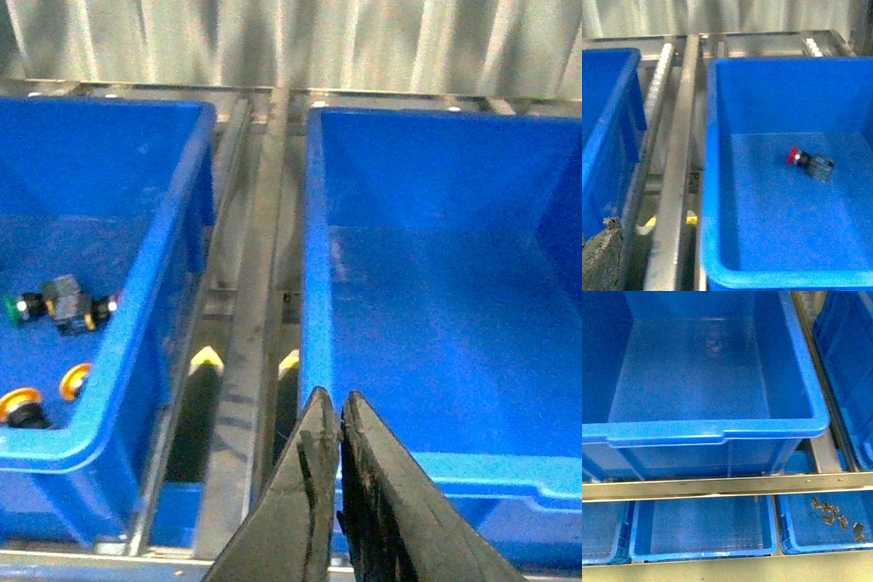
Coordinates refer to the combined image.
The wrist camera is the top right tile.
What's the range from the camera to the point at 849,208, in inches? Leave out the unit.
21.2
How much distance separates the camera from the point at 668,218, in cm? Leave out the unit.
46.8
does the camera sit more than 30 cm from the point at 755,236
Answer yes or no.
Yes.
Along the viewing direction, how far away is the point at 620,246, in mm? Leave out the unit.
98
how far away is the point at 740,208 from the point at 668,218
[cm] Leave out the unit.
13.3
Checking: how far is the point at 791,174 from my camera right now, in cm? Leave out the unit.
60.5
